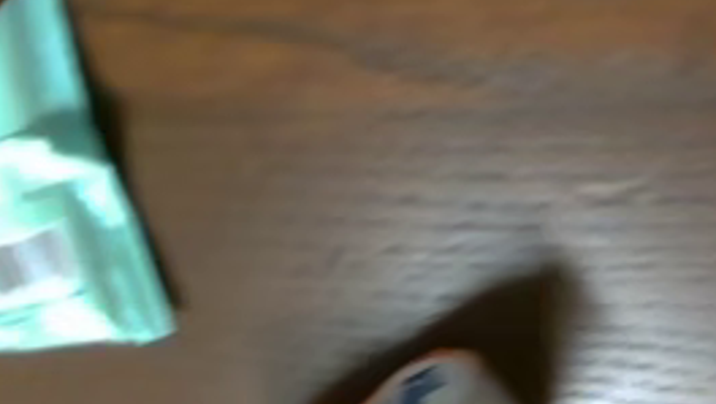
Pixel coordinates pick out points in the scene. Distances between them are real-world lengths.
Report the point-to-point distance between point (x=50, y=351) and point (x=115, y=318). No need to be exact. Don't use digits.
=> four centimetres
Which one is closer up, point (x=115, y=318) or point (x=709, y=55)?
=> point (x=709, y=55)
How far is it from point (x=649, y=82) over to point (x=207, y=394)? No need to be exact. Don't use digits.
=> thirteen centimetres
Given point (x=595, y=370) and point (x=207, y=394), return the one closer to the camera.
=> point (x=595, y=370)
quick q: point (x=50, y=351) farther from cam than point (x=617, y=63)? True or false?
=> true
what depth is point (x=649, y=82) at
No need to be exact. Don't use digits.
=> sixteen centimetres
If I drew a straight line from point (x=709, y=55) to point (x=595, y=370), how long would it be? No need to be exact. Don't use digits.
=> seven centimetres
